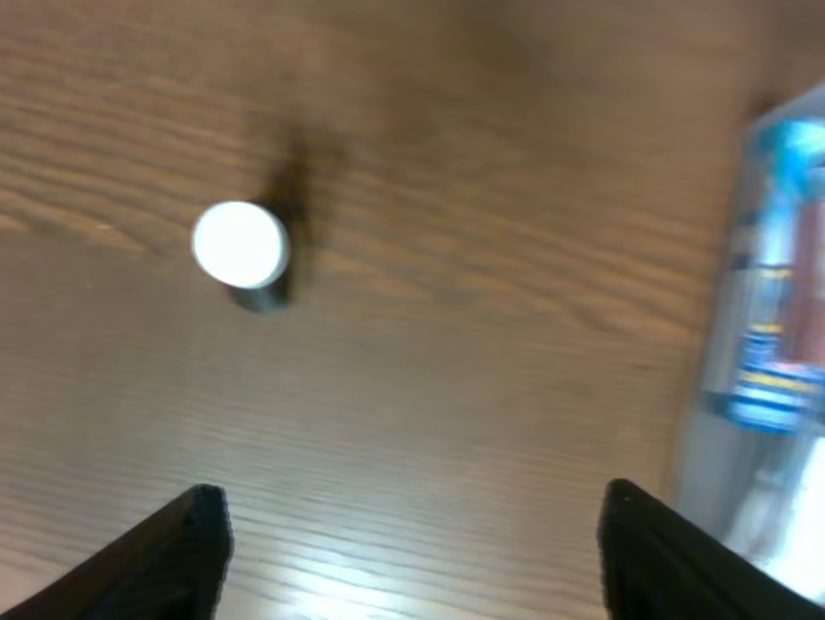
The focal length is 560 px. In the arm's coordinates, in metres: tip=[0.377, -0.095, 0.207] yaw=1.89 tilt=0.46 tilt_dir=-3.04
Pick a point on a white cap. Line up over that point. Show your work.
White cap: at (242, 240)
Where the gripper would land: (354, 369)
Offset right in the image ~ -0.043 m
Offset up in the image ~ 0.058 m
Image right, in the arm's axes = (cos(yaw), sin(yaw)) = (cos(1.89), sin(1.89)) = (-0.314, 0.949)
Image up, in the arm's axes = (-sin(yaw), cos(yaw)) = (-0.949, -0.314)
Move = offset right * image right + offset up * image up = -0.043 * (-0.314, 0.949) + 0.058 * (-0.949, -0.314) = (-0.042, -0.059) m
Goal = tip + move = (0.377, -0.095) + (-0.042, -0.059) = (0.335, -0.154) m
Distance to move = sqrt((-0.042)**2 + (-0.059)**2) = 0.072 m
Lined up to begin with (within 0.02 m)? 0.072 >= 0.02, so no
